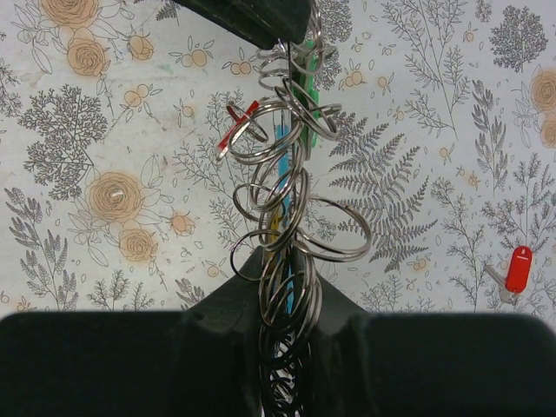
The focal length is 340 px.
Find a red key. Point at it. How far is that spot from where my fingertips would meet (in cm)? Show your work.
Where the fingertips would meet: pixel (279, 255), depth: about 14.9 cm
Red key: pixel (522, 258), depth: about 34.5 cm
Ahead = object depth - fingertip depth = 34.5 - 14.9 = 19.6 cm
Right of the fingertips: about 24.8 cm
Down from the fingertips: about 2.9 cm
Distance = sqrt(ahead^2 + right^2 + down^2) = sqrt(19.6^2 + 24.8^2 + 2.9^2) = 31.7 cm
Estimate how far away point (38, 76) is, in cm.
24.8
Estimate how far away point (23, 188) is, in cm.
25.4
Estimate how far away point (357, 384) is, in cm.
3.8
